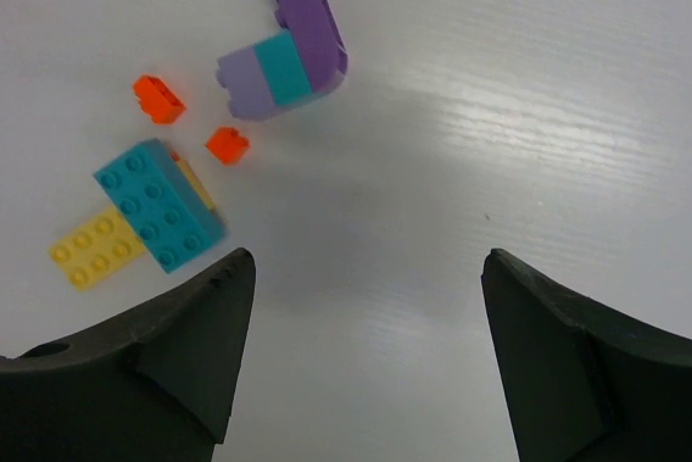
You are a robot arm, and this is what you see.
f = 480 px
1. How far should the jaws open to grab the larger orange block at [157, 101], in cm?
2
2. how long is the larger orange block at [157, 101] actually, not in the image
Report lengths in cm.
3
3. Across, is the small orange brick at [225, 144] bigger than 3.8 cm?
No
